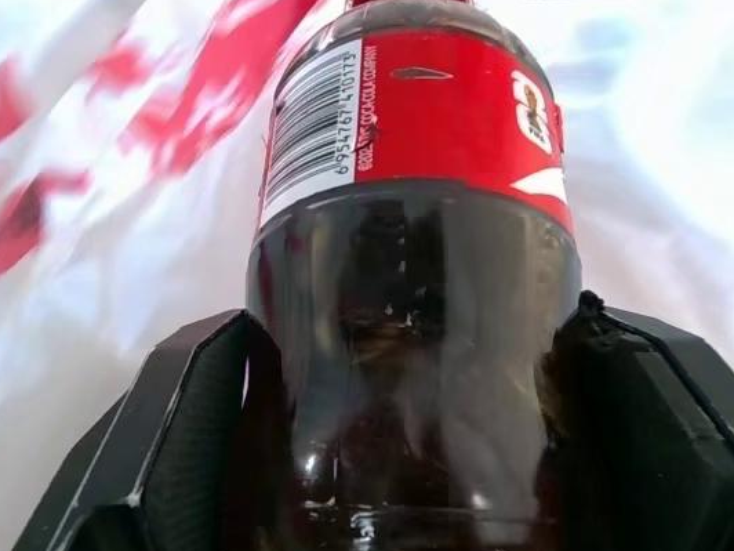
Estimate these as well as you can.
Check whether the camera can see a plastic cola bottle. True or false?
true

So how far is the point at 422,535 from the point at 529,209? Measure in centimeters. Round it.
5 centimetres

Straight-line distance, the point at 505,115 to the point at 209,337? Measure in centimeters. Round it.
6 centimetres

